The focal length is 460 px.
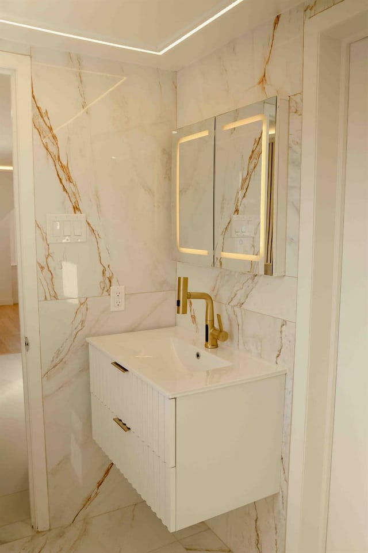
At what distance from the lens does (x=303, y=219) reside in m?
1.61

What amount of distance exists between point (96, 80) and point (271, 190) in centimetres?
106

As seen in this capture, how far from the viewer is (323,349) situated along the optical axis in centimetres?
167

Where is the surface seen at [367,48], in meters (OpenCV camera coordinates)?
(0.61, -0.76, 1.53)

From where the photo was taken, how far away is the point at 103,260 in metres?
2.24

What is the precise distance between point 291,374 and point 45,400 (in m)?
1.17

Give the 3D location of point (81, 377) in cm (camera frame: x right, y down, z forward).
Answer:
(-50, 50, 225)

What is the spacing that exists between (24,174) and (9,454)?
146 cm

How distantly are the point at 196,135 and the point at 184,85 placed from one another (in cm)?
41

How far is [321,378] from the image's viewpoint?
5.52 feet

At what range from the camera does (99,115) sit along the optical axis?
2164mm

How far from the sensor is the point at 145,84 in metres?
2.26

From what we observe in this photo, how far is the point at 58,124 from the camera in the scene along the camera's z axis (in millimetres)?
2080

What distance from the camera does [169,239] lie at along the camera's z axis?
2.41m

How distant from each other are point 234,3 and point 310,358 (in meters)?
1.27

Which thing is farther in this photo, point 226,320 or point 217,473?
point 226,320

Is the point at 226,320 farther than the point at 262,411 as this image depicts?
Yes

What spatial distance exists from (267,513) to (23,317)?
135 cm

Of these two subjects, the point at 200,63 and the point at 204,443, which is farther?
the point at 200,63

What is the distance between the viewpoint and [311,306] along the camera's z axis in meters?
1.61

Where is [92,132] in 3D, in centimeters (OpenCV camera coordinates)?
(-43, -67, 215)
